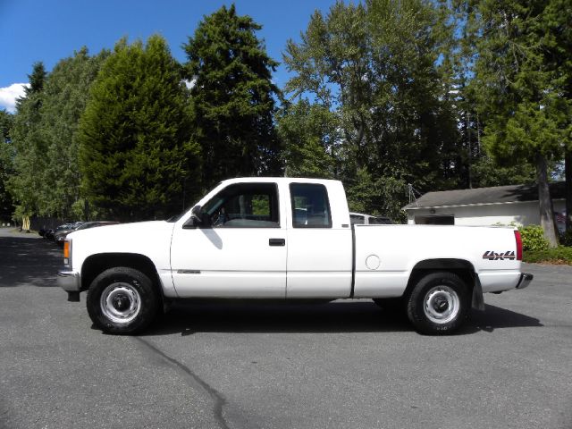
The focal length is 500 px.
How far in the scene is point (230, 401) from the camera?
4.23m

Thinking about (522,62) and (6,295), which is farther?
(522,62)

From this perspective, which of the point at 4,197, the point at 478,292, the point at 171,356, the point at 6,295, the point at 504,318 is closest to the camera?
the point at 171,356

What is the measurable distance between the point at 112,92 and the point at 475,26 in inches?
759

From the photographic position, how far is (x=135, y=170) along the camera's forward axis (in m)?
27.4

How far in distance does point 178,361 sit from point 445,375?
9.13 feet

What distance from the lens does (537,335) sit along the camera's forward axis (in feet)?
22.0

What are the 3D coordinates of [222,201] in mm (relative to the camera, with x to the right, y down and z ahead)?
(-829, -170, 6527)

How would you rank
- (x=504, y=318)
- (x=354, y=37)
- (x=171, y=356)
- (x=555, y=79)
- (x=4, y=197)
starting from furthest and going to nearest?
(x=4, y=197)
(x=354, y=37)
(x=555, y=79)
(x=504, y=318)
(x=171, y=356)

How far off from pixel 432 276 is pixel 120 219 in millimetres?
26502

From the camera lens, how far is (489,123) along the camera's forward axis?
22453 mm

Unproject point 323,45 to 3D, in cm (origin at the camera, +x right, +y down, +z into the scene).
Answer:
(307, -1400, 4103)

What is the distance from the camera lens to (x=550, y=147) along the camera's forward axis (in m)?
20.0

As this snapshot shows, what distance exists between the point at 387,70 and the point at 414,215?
40.4ft

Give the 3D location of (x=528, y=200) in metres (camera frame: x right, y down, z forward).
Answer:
(13.24, -0.76, 27.08)

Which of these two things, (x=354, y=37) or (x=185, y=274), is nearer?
(x=185, y=274)

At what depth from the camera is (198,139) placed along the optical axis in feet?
117

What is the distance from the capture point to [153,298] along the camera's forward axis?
20.7 feet

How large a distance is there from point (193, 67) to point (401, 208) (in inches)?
755

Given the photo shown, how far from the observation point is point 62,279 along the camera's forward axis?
6.32 m

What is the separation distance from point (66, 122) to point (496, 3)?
28.8 metres

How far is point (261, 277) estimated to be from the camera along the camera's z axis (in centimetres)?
627

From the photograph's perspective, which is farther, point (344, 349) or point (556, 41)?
point (556, 41)
